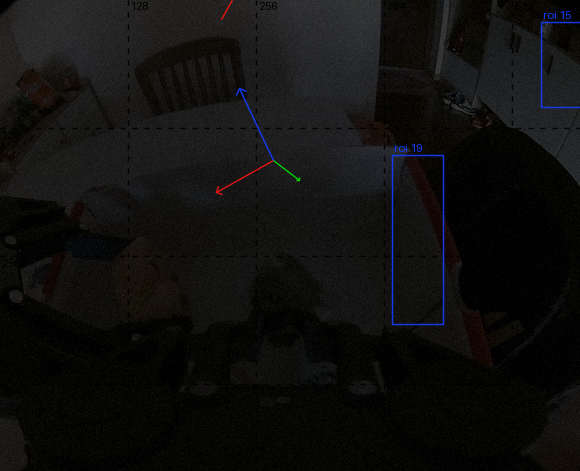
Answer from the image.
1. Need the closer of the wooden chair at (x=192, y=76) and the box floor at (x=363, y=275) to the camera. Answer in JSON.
{"answer": "box floor"}
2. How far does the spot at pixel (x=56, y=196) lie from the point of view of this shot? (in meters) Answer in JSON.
{"answer_m": 0.381}
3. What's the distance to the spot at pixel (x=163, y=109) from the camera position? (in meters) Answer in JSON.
{"answer_m": 1.005}
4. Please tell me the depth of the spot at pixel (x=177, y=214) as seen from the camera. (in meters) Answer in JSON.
{"answer_m": 0.215}
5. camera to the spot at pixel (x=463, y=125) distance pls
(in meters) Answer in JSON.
{"answer_m": 1.623}
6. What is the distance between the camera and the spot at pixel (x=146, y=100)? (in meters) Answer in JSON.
{"answer_m": 0.923}
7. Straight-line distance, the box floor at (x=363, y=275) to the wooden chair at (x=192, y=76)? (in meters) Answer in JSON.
{"answer_m": 1.103}
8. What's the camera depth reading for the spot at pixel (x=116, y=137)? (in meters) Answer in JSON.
{"answer_m": 0.451}
